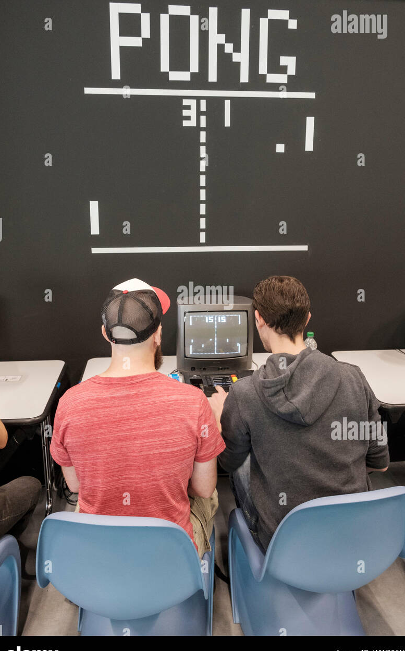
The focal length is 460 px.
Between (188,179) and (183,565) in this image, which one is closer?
(183,565)

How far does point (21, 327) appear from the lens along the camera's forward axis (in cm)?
260

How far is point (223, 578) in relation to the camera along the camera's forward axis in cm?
201

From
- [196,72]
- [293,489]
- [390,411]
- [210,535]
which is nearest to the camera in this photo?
[293,489]

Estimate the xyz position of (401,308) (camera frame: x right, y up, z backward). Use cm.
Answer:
(124, 11, -282)

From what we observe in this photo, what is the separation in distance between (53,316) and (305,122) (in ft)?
5.90

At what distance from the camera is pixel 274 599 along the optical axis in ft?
4.72

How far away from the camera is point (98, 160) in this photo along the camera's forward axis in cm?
247

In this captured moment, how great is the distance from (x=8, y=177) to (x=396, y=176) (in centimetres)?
218

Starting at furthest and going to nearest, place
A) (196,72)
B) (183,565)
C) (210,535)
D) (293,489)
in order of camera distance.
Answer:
(196,72) > (210,535) > (293,489) > (183,565)

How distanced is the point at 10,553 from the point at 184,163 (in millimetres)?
2001

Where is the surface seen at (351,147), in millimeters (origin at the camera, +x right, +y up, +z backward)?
(854, 1020, -2590)

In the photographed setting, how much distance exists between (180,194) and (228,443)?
61.7 inches

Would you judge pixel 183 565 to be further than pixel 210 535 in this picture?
No

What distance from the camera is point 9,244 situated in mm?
2498

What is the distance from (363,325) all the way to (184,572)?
6.74ft

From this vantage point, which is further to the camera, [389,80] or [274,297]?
[389,80]

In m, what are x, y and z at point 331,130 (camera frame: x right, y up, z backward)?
(0.73, 1.10, -2.56)

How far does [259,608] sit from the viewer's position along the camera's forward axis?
1.49 m

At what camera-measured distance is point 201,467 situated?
1.35 m

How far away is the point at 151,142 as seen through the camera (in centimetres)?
247

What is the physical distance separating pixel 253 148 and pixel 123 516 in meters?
2.10

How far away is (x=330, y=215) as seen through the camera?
8.73ft
